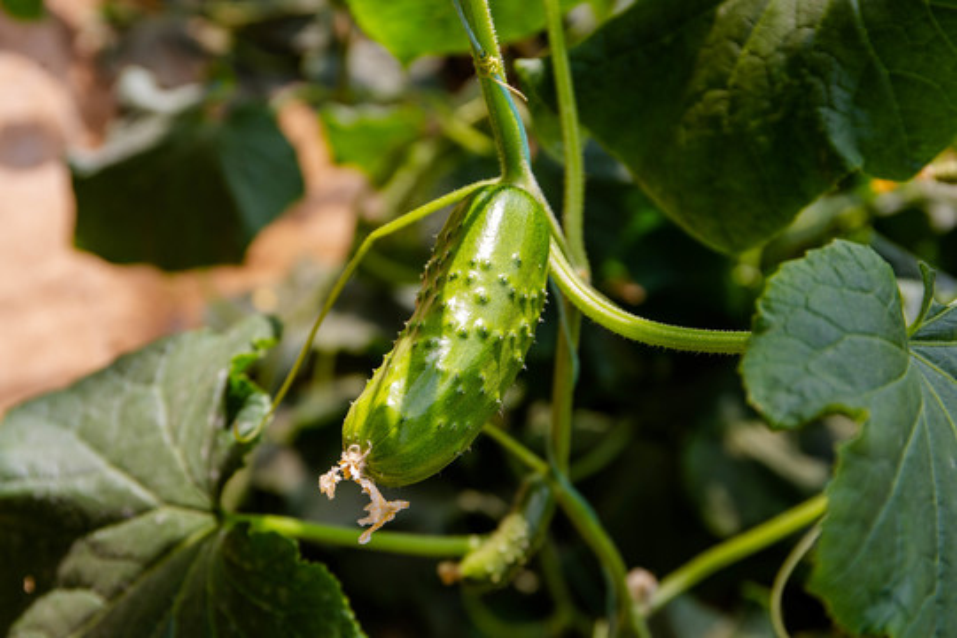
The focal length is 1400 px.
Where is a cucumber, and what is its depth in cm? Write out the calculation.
Location: (452, 344)
Edges: (371, 511), (530, 195)
Size in the image = √((530 − 371)² + (511 − 195)²) = 354 px
True size ≈ 9.0 cm
Depth = focal length × true size ÷ size in the image = 1400 × 9.0 ÷ 354 = 35.6 cm
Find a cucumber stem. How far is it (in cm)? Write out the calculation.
Location: (637, 323)
Edges: (552, 277), (741, 353)
Size in the image = √((741 − 552)² + (353 − 277)²) = 204 px
True size ≈ 5.5 cm
Depth = focal length × true size ÷ size in the image = 1400 × 5.5 ÷ 204 = 37.7 cm
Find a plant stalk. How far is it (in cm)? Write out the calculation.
Location: (351, 537)
Edges: (227, 520), (474, 548)
Size in the image = √((474 − 227)² + (548 − 520)²) = 249 px
True size ≈ 7.9 cm
Depth = focal length × true size ÷ size in the image = 1400 × 7.9 ÷ 249 = 44.4 cm
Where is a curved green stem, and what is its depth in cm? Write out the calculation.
Location: (346, 279)
Edges: (234, 435), (488, 179)
Size in the image = √((488 − 234)² + (435 − 179)²) = 361 px
True size ≈ 10.0 cm
Depth = focal length × true size ÷ size in the image = 1400 × 10.0 ÷ 361 = 38.8 cm
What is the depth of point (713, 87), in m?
0.438
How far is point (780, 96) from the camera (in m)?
0.426
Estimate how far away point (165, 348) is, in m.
0.510
